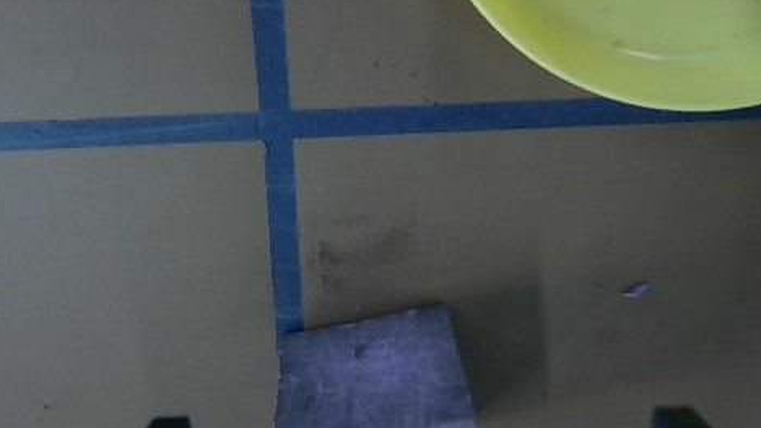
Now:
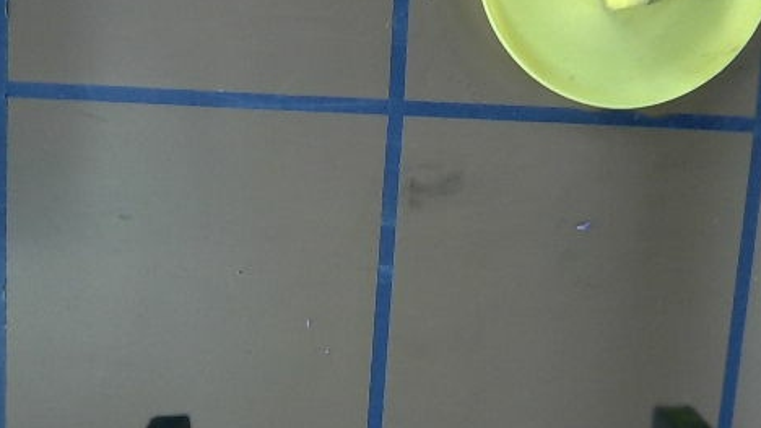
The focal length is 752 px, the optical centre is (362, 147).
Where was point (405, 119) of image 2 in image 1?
[297, 145]
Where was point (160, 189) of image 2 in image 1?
out of view
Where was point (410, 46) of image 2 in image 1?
[290, 8]
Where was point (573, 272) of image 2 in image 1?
[613, 361]
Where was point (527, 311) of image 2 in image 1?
[536, 420]
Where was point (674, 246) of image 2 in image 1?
out of view
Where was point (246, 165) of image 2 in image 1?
[17, 246]
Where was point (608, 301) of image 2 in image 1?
[672, 396]
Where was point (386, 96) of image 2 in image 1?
[254, 108]
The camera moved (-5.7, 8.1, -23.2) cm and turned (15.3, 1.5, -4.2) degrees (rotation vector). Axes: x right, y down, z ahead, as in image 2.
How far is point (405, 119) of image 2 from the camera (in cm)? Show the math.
Match in image 1: (297, 145)
Lens distortion: small
Corrected for the turn = (297, 145) rotated by (-15.3, -1.5, 4.2) degrees = (267, 345)
Parallax in y = 345 - 119 = 226 px
Pixels from centre = 345 - 147 = 198 px
Depth = (focal length * move down - pixels from centre * move ahead) / parallax = (752 * 8.1 - 198 * (-23.2)) / 226 = (6091.2 - (-4593.6)) / 226 = 10684.8 / 226 = 47.3 cm
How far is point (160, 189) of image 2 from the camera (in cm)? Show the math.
Match in image 1: out of view, so can't triangulate
Estimated depth: about 47.0 cm
